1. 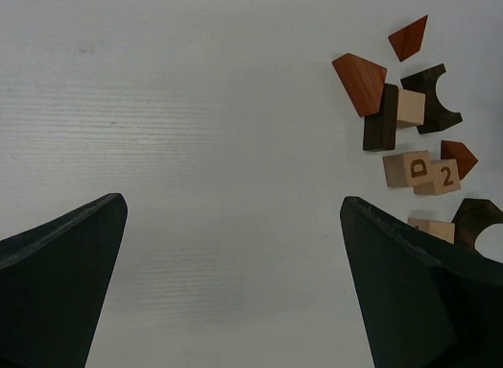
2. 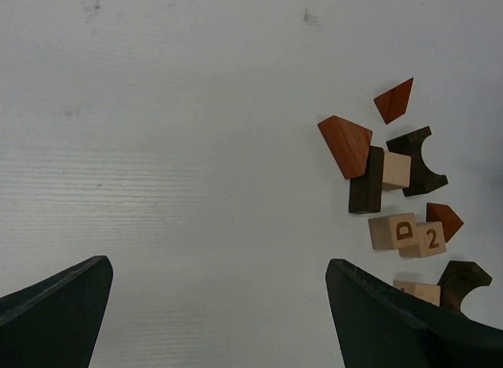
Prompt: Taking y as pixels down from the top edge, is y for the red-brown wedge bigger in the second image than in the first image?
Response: Yes

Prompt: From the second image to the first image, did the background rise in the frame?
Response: Yes

